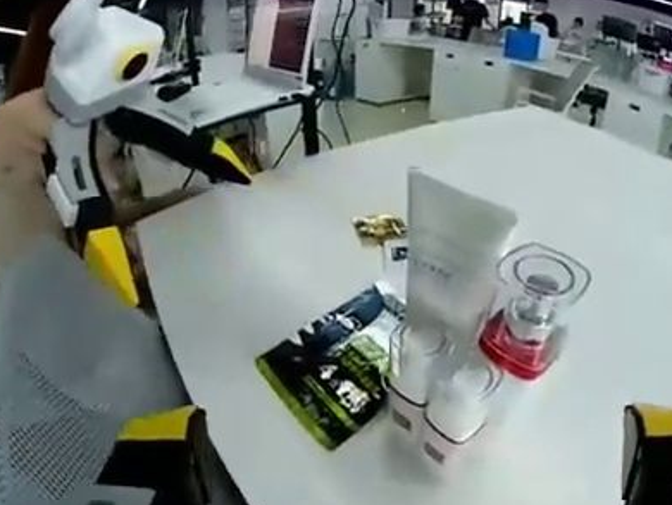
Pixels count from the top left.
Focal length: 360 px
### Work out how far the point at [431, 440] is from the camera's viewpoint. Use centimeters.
It's about 17.9 cm away.

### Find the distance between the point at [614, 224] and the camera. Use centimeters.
Roughly 43.5 cm from the viewpoint.

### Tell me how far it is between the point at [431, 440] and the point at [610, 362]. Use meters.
The distance is about 0.214 m.

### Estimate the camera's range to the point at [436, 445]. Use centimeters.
About 17.6 cm from the camera.

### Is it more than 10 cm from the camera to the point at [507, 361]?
Yes.

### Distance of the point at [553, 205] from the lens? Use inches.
Roughly 19.2 in from the viewpoint.

